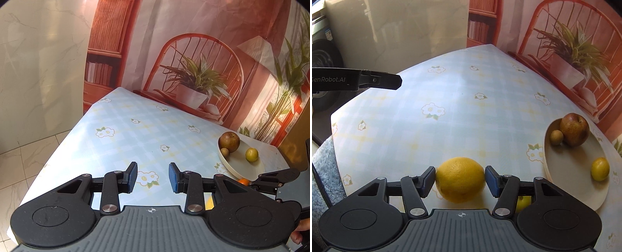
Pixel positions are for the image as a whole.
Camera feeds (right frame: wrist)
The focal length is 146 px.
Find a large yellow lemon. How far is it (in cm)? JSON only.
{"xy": [459, 179], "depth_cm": 12.6}
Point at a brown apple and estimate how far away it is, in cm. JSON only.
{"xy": [574, 129], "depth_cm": 19.9}
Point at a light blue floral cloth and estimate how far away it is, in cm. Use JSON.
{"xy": [467, 108], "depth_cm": 27.7}
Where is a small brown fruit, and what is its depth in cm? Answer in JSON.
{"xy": [556, 137], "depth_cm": 21.8}
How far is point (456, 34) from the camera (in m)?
0.780
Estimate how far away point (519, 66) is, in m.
0.394
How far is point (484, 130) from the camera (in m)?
0.249
